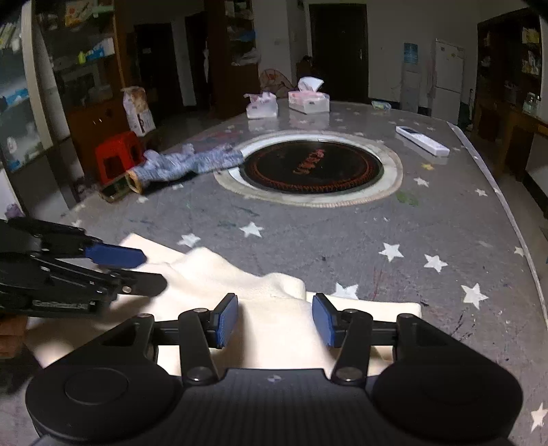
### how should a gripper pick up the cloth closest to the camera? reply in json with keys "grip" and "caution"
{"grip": "pinch a fold or edge of the fabric gently between the fingertips", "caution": "lift slowly so it doesn't slip or bunch up"}

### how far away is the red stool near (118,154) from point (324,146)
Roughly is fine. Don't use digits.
One hundred seventy-four centimetres.

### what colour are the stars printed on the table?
The stars are white.

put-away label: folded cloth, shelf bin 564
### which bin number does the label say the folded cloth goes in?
bin 564

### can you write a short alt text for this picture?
Black grippers are working with a piece of pale fabric on a patterned tabletop in a room with cabinets.

